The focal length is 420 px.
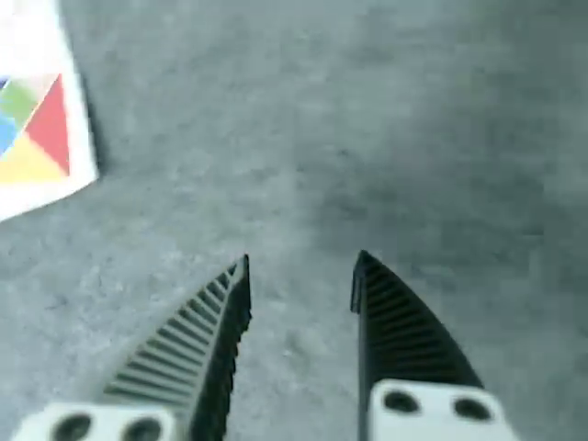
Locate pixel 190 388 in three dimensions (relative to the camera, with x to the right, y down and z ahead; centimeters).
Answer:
(-1.8, 3.3, 8.0)

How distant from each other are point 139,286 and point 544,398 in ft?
0.557

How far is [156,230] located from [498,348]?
143 millimetres

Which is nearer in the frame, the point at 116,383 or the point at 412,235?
the point at 116,383

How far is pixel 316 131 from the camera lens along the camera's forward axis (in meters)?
0.162

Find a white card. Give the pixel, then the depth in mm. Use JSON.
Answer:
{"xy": [37, 129], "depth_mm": 171}

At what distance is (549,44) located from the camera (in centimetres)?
14.7

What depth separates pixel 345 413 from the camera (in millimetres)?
178

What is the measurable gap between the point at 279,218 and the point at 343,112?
0.049 meters

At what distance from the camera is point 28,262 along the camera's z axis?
183 millimetres

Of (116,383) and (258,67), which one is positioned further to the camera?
(258,67)

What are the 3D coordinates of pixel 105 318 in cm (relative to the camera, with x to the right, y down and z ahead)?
(-7.9, 4.5, 18.4)

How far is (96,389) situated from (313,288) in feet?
0.341

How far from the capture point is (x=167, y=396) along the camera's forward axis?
3.08 inches

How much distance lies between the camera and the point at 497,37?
149 mm

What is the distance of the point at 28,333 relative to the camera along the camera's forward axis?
19.0 cm

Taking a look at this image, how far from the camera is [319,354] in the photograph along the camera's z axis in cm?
17.5

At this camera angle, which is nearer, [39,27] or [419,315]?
[419,315]
